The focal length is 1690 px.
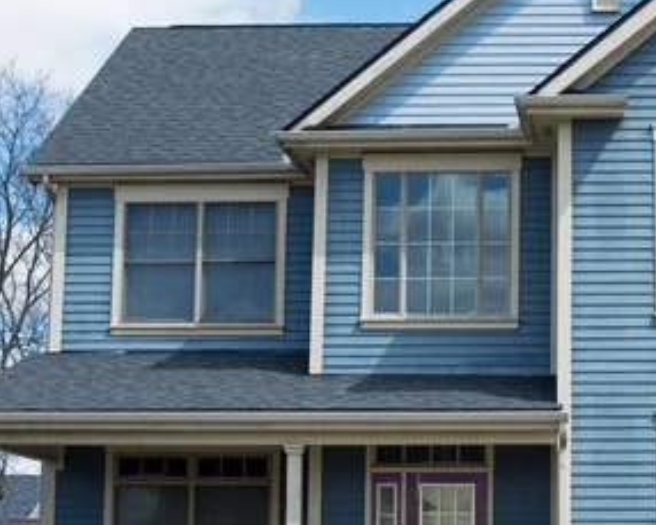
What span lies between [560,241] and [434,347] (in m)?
2.18

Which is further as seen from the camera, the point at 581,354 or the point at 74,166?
the point at 74,166

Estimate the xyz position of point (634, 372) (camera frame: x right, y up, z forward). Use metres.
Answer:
(3.13, -1.12, 17.14)

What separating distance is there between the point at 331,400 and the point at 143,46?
310 inches

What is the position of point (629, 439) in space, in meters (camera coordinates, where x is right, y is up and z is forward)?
(3.06, -1.79, 17.01)

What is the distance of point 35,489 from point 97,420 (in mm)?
45391

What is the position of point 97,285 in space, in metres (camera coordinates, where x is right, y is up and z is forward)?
(-2.74, -0.28, 20.50)

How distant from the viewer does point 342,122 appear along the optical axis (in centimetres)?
1929

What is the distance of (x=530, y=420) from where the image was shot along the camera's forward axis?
17.0 meters

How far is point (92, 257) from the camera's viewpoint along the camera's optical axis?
20.6 m

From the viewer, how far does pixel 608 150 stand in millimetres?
17560

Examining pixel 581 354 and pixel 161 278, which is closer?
pixel 581 354

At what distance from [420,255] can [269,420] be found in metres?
2.86

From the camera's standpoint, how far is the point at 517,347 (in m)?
18.7

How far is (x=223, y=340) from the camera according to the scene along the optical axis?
2018cm

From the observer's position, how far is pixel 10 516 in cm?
5983

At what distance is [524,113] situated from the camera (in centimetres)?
1763

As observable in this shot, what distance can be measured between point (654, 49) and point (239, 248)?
18.5 ft

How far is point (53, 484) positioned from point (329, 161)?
4965 millimetres

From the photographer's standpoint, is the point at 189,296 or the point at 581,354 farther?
the point at 189,296

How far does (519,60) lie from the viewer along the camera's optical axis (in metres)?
19.5
